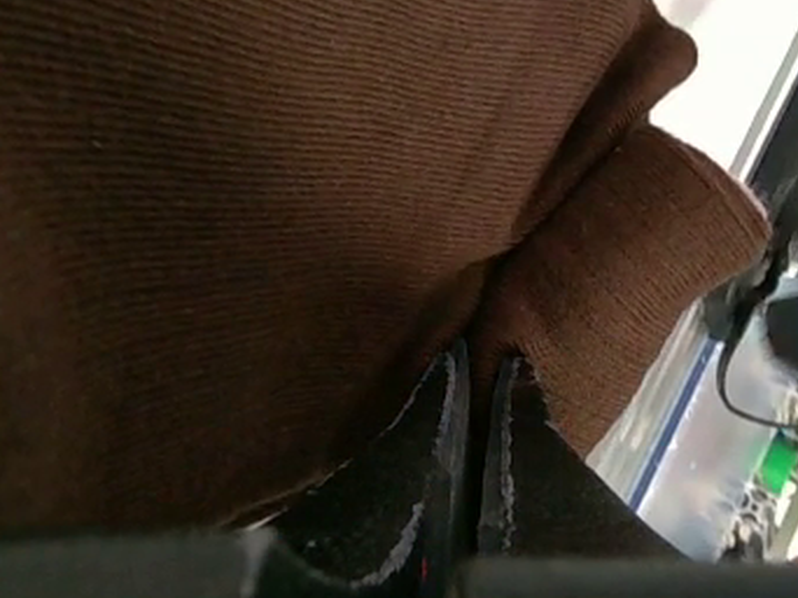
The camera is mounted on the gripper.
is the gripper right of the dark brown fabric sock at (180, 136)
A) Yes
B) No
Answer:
A) Yes
